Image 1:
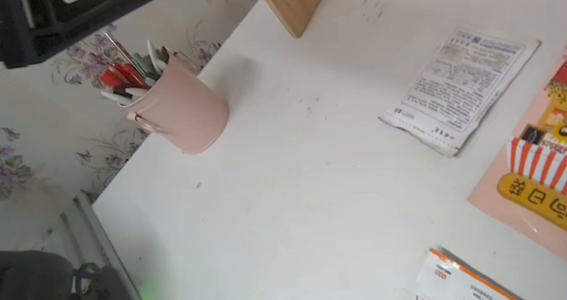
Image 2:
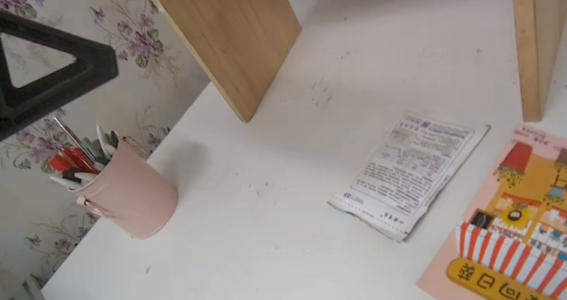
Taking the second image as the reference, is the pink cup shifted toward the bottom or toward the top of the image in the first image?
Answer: toward the top
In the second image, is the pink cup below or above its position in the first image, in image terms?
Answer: below
